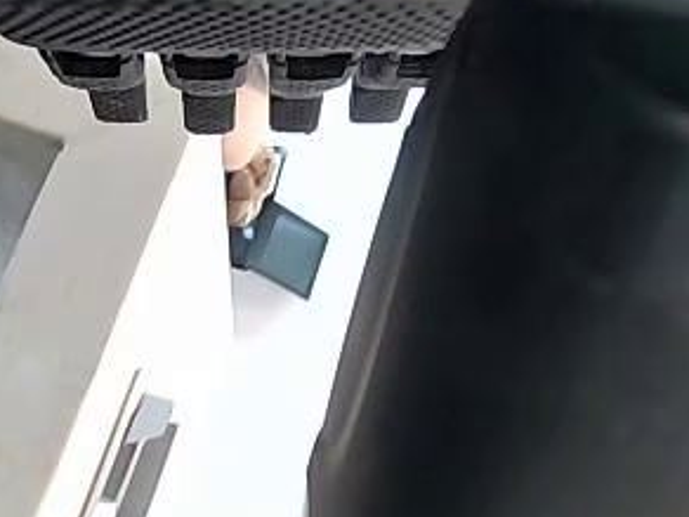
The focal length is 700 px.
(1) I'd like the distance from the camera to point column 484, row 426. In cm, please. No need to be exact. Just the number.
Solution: 6
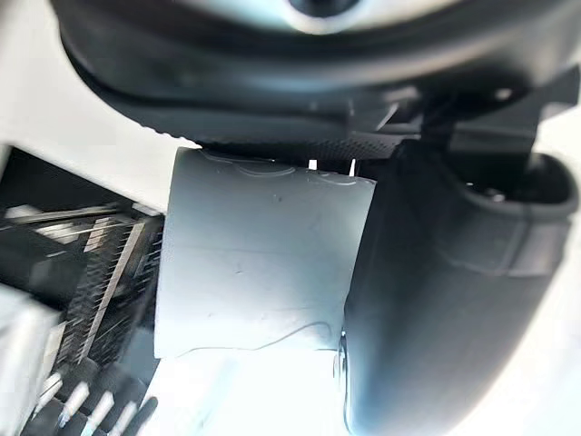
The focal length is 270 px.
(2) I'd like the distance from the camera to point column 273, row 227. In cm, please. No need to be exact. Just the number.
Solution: 8
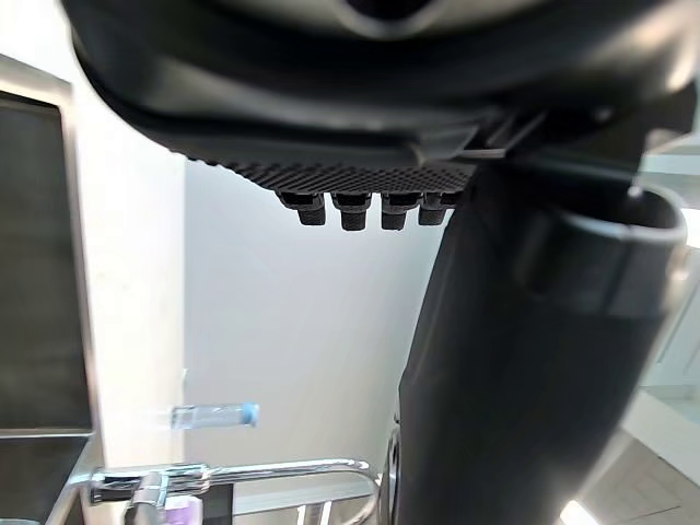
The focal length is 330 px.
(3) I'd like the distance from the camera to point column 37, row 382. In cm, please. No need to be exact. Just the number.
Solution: 35
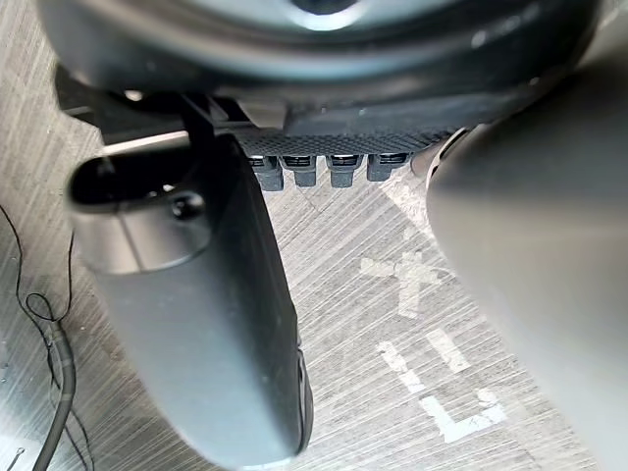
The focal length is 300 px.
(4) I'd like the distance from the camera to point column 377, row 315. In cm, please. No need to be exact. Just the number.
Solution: 69
